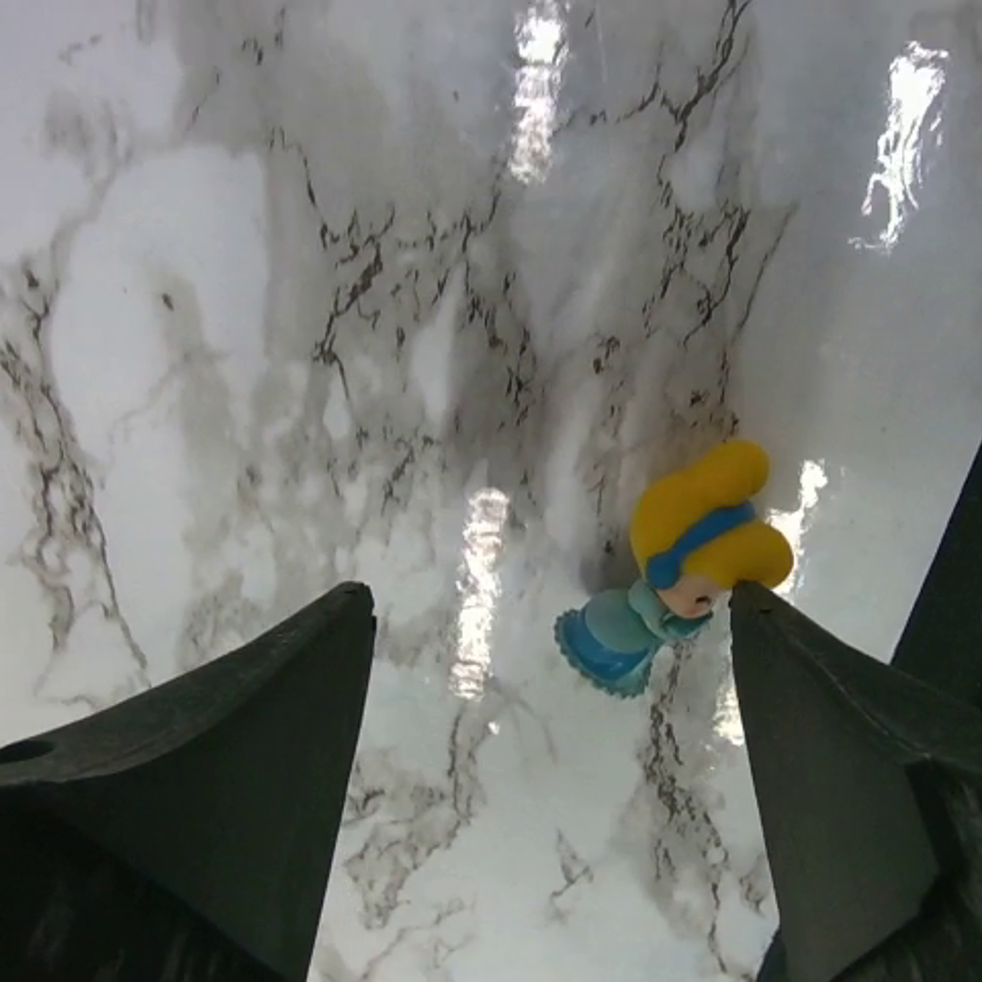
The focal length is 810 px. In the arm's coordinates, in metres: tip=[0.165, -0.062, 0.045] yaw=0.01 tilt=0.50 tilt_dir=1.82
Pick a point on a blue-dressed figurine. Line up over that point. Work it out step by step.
Blue-dressed figurine: pixel (670, 573)
Where the gripper would land: (575, 525)
Offset right in the picture ≈ 0.022 m
Offset up in the picture ≈ 0.002 m
Picture right, in the arm's axes = (cos(yaw), sin(yaw)) = (cos(0.01), sin(0.01)) = (1.000, 0.010)
Picture up, in the arm's axes = (-sin(yaw), cos(yaw)) = (-0.010, 1.000)
Move = offset right × picture right + offset up × picture up = 0.022 × (1.000, 0.010) + 0.002 × (-0.010, 1.000) = (0.022, 0.002) m
New position = tip + move = (0.165, -0.062) + (0.022, 0.002) = (0.187, -0.060) m
Distance to move = √(0.022² + 0.002²) = 0.022 m
Lined up before moving (within 0.02 m)? 0.022 ≥ 0.02, so no
